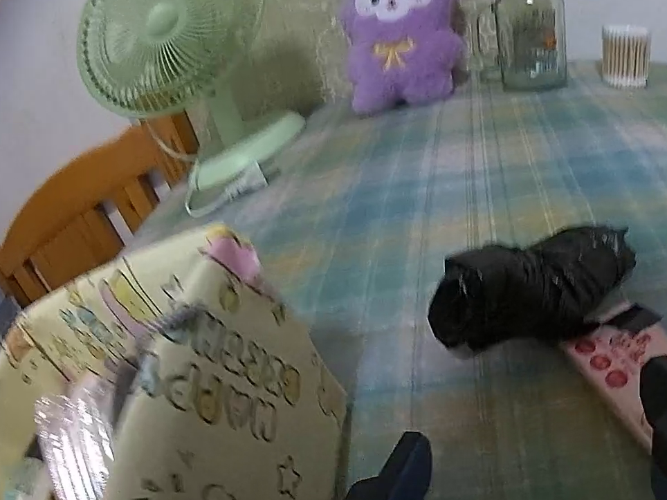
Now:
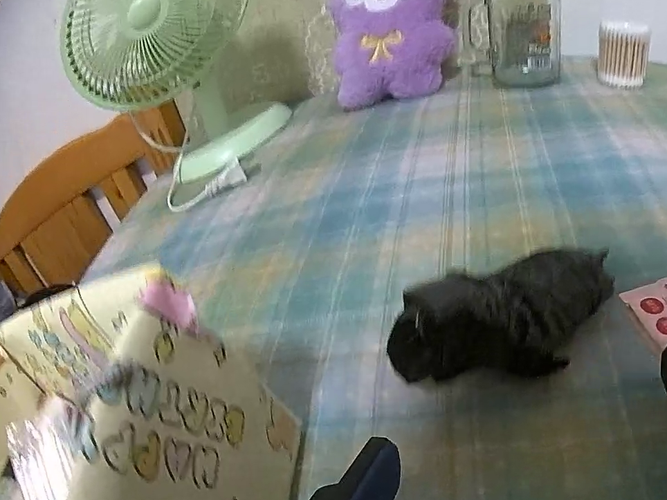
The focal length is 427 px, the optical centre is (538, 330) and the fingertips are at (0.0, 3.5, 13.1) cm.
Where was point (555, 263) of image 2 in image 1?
[581, 237]
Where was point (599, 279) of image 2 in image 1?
[622, 250]
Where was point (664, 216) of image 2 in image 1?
out of view
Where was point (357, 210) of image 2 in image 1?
[382, 204]
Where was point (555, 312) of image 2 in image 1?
[584, 280]
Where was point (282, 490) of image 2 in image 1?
[331, 456]
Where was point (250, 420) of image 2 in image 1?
[304, 380]
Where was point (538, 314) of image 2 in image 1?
[568, 281]
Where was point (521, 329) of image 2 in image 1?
[554, 294]
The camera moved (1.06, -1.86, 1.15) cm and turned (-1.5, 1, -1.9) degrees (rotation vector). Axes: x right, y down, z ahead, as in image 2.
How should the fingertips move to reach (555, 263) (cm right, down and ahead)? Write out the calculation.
Same point in image 1: (581, 237)
Lens distortion: small
Corrected for the turn = (581, 237) rotated by (1.5, -1, 1.9) degrees = (577, 227)
Shift in y = 227 - 263 = -36 px
Pixels from centre = 227 - 330 = -103 px
Depth = (focal length * move down - pixels from centre * move ahead) / shift = (427 * (-1.86) - (-103) * 1.15) / (-36) = (-794.22 - (-118.45)) / (-36) = -675.77 / (-36) = 18.8 cm
Right of the camera = (x - centre x) * depth / focal length = (555 - 538) * 18.8 / 427 = 0.7 cm
Down from the camera = (y - centre y) * depth / focal length = (263 - 330) * 18.8 / 427 = -2.9 cm
From the fingertips = (right, down, depth) - fingertips = (0.7, -2.9, 18.8) - (0.0, 3.5, 13.1) = (0.7, -6.4, 5.7) cm
Between the fingers? no
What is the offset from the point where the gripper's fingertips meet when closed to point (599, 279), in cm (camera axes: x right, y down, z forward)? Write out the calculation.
Same point in image 1: (622, 250)
Lens distortion: small
Corrected for the turn = (622, 250) rotated by (1.5, -1, 1.9) degrees = (617, 241)
Shift in y = 241 - 279 = -38 px
Pixels from centre = 241 - 330 = -89 px
Depth = (focal length * move down - pixels from centre * move ahead) / shift = (427 * (-1.86) - (-89) * 1.15) / (-38) = (-794.22 - (-102.35)) / (-38) = -691.87 / (-38) = 18.2 cm
Right of the camera = (x - centre x) * depth / focal length = (599 - 538) * 18.2 / 427 = 2.6 cm
Down from the camera = (y - centre y) * depth / focal length = (279 - 330) * 18.2 / 427 = -2.2 cm
From the fingertips = (right, down, depth) - fingertips = (2.6, -2.2, 18.2) - (0.0, 3.5, 13.1) = (2.6, -5.7, 5.1) cm
Between the fingers? no
